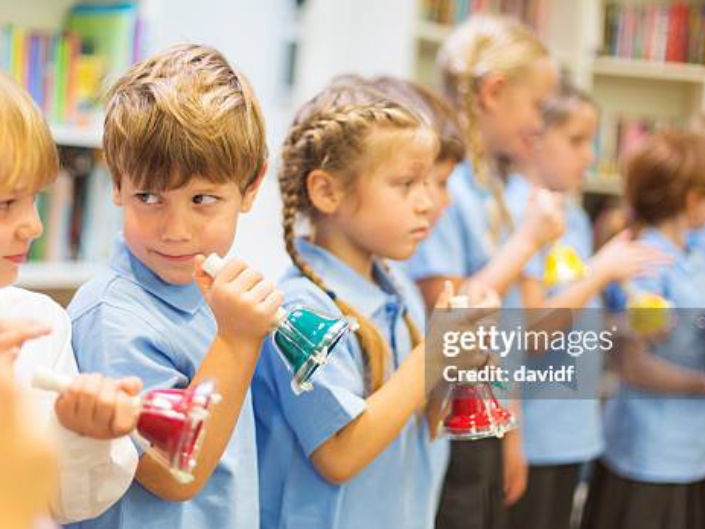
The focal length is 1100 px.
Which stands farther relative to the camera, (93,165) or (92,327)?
(93,165)

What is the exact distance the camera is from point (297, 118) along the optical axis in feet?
5.54

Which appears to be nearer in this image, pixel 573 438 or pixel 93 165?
pixel 573 438

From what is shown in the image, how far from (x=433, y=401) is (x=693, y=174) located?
1.49 metres

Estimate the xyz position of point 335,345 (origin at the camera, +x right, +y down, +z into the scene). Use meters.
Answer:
(-0.02, 0.10, 1.35)

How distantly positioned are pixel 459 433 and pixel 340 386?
0.17m

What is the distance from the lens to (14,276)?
114 cm

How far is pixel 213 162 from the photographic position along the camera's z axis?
128cm

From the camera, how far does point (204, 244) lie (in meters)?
1.29

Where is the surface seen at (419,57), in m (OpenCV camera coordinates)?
(0.26, -0.80, 4.24)

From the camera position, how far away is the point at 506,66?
248 centimetres

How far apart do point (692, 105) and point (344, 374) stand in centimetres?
354

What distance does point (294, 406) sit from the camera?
1.46 metres

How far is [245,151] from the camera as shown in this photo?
1.31 meters

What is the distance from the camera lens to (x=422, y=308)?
1.84 m

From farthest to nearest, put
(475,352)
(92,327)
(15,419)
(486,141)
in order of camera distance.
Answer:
(486,141) > (475,352) > (92,327) > (15,419)

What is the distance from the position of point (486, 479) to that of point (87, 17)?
1.74 meters

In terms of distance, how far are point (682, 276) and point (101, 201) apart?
158 cm

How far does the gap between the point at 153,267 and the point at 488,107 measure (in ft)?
4.43

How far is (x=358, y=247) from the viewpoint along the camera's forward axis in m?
1.66

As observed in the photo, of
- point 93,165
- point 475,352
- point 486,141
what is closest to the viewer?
point 475,352

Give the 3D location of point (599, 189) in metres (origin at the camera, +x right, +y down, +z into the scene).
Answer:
(1.01, -0.31, 4.53)
